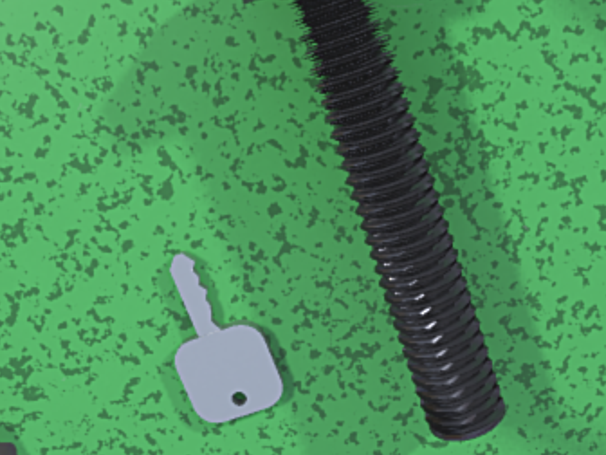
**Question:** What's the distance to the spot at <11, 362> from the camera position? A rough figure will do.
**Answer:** ~216mm

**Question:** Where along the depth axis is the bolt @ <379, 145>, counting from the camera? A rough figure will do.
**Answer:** ~172mm

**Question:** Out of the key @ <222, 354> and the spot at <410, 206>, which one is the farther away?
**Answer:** The key @ <222, 354>

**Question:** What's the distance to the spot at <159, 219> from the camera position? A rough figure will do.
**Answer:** ~204mm

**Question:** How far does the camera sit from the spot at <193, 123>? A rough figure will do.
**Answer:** ~197mm

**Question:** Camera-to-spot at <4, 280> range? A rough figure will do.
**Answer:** ~210mm

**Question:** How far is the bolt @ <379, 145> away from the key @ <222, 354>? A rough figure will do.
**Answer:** ~72mm

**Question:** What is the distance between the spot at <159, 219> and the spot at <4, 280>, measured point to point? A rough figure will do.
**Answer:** ~43mm

